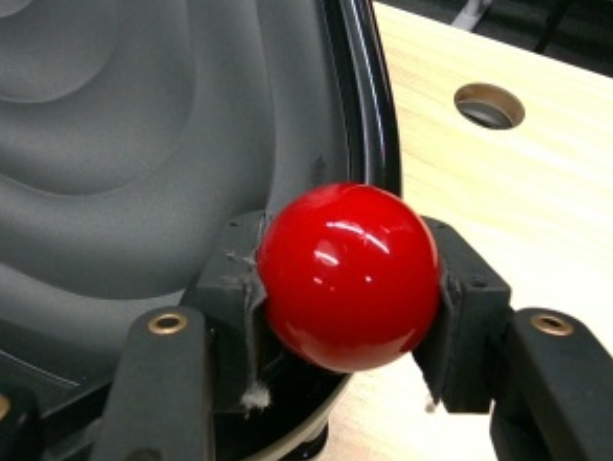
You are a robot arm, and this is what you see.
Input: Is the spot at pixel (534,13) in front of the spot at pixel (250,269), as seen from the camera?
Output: no
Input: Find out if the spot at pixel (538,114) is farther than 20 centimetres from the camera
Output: yes
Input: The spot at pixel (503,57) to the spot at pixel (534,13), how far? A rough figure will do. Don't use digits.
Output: one hundred fifty-one centimetres
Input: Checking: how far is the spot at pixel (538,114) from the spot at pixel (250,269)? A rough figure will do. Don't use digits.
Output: thirty-one centimetres
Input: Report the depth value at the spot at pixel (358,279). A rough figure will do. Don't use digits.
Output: eight centimetres
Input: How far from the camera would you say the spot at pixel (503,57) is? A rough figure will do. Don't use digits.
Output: thirty-six centimetres
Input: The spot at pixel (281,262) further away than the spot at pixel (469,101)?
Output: no
